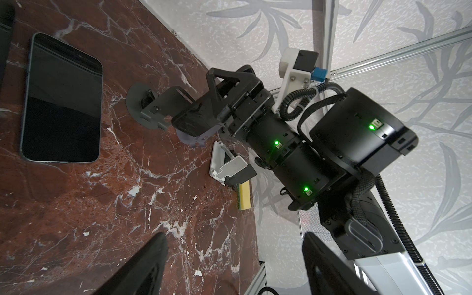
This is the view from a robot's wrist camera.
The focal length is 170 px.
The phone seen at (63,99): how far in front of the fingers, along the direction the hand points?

about 15.7 cm

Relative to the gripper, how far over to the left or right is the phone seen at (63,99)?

21.9 cm to the left

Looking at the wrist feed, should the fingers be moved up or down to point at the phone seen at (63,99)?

up

